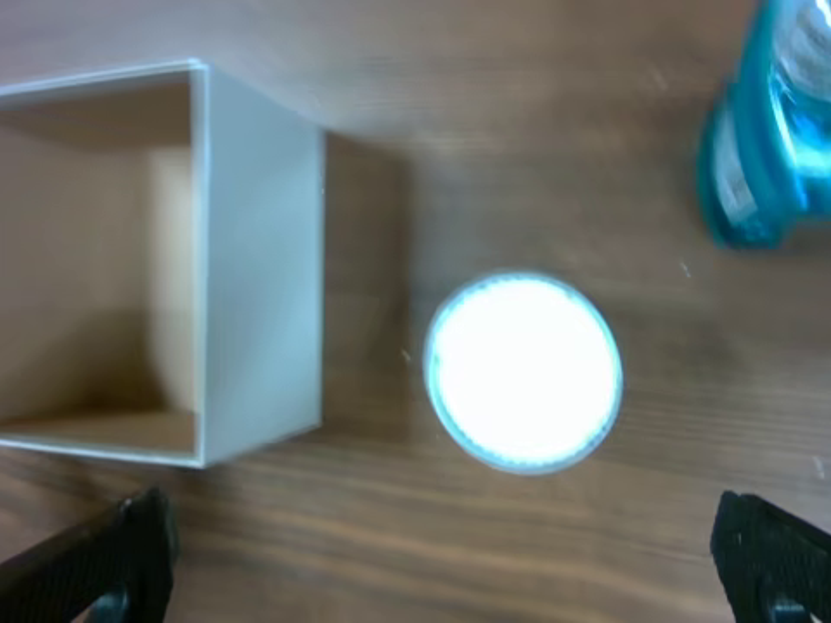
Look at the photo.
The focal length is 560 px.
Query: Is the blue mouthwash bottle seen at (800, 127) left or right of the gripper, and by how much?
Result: Right: 0.102 m
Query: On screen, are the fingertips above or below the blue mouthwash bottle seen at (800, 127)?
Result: Below
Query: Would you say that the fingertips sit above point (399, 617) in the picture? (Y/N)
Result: Y
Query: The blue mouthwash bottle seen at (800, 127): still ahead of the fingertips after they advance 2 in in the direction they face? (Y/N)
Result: Y
